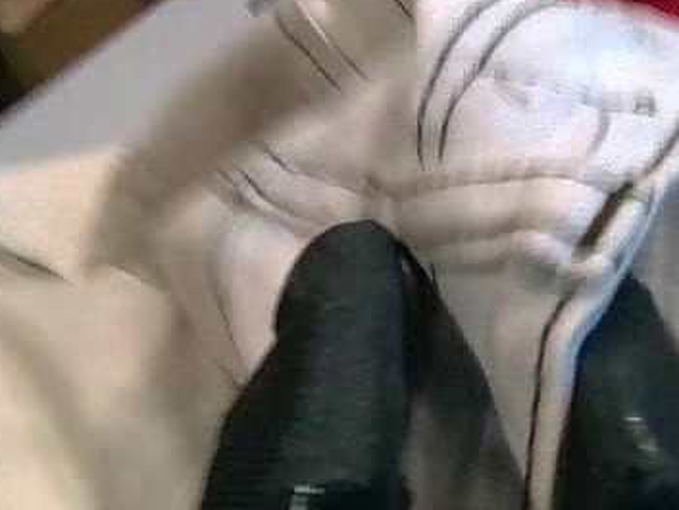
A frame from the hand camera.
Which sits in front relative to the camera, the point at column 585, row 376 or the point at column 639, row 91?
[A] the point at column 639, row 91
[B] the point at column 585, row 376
[B]

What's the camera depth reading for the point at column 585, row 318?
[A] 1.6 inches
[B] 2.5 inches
[B]

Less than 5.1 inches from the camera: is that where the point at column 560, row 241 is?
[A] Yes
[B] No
[A]

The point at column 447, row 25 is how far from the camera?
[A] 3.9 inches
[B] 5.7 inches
[A]

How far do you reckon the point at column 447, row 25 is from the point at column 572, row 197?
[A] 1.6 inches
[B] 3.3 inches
[A]

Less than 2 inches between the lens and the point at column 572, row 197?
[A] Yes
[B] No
[B]

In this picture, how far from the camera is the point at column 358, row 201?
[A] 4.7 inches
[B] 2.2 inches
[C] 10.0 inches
[A]

